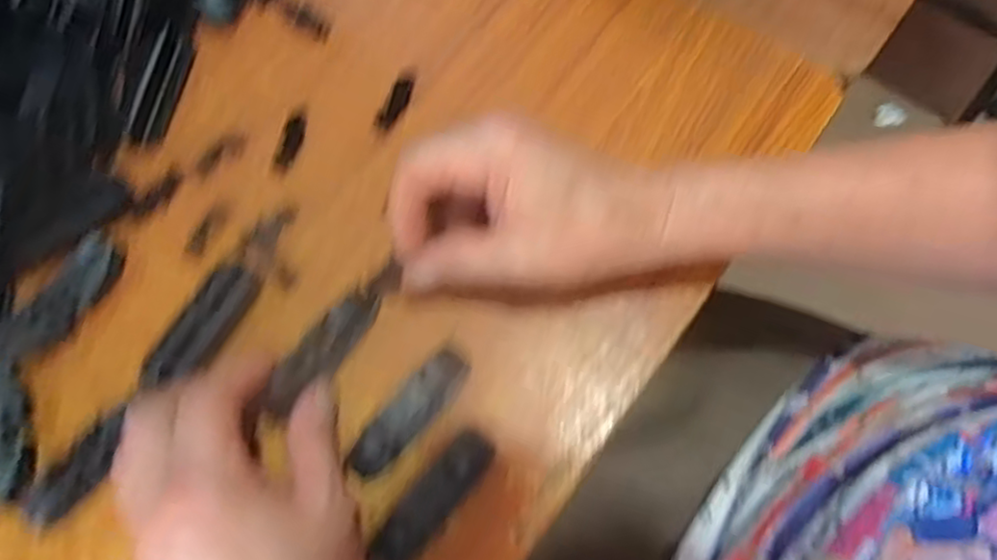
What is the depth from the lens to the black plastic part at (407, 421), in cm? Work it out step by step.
Opposite edges: (462, 356), (352, 469)
True size across the view ≈ 7.2 cm
Size in pixels = √((462 - 352)² + (469 - 356)²) = 158 px
Focal length ≈ 680 px
Depth = focal length · true size / size in pixels = 680 · 7.2 / 158 = 31.0 cm
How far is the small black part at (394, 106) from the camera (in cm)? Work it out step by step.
Opposite edges: (411, 75), (381, 130)
True size across the view ≈ 3.4 cm
Size in pixels = √((411 - 381)² + (130 - 75)²) = 63 px
Depth = focal length · true size / size in pixels = 680 · 3.4 / 63 = 36.7 cm
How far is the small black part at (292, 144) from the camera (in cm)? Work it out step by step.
Opposite edges: (300, 109), (282, 172)
True size across the view ≈ 3.4 cm
Size in pixels = √((300 - 282)² + (172 - 109)²) = 66 px
Depth = focal length · true size / size in pixels = 680 · 3.4 / 66 = 35.0 cm
